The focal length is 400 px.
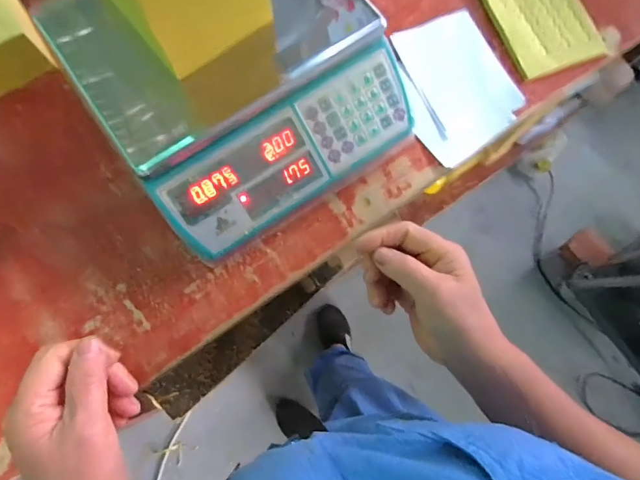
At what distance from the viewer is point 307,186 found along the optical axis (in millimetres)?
446

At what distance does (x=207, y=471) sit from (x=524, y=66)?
1.248 metres

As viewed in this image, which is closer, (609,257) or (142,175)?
(142,175)

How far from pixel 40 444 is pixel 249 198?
273 millimetres

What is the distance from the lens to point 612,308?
1.153m

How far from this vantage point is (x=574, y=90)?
91.1cm

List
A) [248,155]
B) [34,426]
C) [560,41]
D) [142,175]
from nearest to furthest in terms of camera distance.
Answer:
[34,426] < [142,175] < [248,155] < [560,41]

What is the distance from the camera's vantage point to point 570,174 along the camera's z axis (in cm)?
154.6

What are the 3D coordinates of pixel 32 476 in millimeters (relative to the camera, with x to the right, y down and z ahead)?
(-171, 140, 228)

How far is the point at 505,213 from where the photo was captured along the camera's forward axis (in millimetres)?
1461

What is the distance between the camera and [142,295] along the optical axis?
1.464 ft

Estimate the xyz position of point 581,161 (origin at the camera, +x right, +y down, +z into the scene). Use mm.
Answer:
(950, -285, 1529)

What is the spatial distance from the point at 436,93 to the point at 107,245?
437 mm

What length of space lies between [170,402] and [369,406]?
53.8 cm

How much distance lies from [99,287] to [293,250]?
222 mm

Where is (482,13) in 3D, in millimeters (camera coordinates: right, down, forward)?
(211, -296, 547)

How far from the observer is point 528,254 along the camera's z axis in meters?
1.447

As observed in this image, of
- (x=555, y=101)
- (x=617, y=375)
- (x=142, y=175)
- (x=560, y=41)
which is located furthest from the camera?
(x=617, y=375)

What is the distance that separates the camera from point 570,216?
1416mm

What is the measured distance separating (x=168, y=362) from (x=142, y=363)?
0.026 m

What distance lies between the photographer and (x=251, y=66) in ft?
1.342

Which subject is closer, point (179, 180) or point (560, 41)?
point (179, 180)

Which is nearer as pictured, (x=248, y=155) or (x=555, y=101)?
(x=248, y=155)
